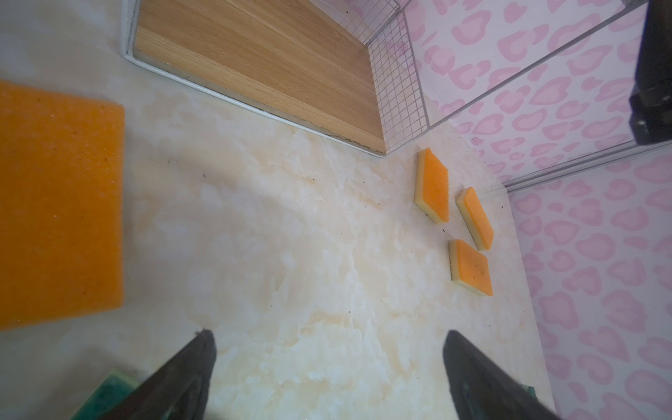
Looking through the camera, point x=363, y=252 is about 28.0 centimetres away.
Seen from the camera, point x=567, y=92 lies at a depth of 54.9 centimetres.
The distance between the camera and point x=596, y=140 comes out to 64.2 centimetres.
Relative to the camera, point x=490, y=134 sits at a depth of 67.3 centimetres.
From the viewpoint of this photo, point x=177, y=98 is 19.1 centimetres away.
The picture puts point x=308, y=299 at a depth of 21.7 centimetres.
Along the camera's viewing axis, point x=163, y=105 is 18.3 centimetres out.
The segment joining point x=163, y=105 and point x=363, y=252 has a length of 23.2 centimetres.
